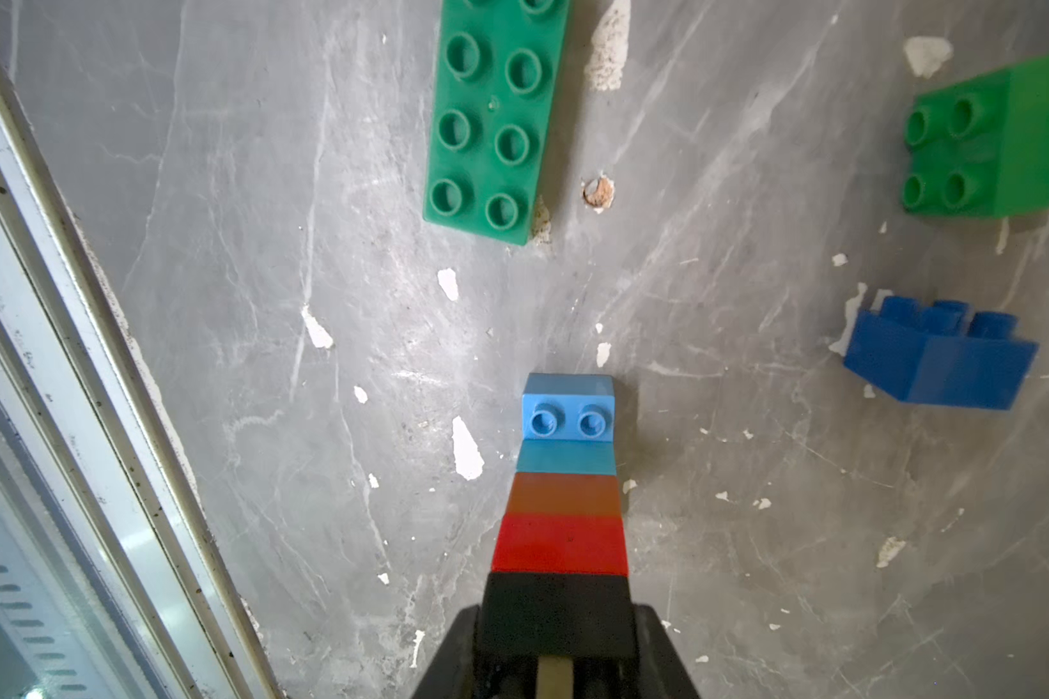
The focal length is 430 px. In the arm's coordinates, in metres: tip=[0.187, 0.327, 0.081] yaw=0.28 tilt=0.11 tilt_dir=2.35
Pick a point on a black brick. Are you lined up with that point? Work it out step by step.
Black brick: pixel (557, 590)
Spot straight below the gripper: (550, 632)
Error right in the image ~ 0.001 m
Error up in the image ~ 0.011 m
Image right, in the arm's axes = (cos(yaw), sin(yaw)) = (cos(0.28), sin(0.28)) = (0.961, 0.276)
Image up, in the arm's axes = (-sin(yaw), cos(yaw)) = (-0.276, 0.961)
Move = error right * image right + error up * image up = 0.001 * (0.961, 0.276) + 0.011 * (-0.276, 0.961) = (-0.002, 0.011) m
Target = tip + move = (0.187, 0.327) + (-0.002, 0.011) = (0.185, 0.338) m
Distance to move = sqrt((-0.002)**2 + 0.011**2) = 0.011 m
Lined up (within 0.02 m)? 0.011 < 0.02, so yes
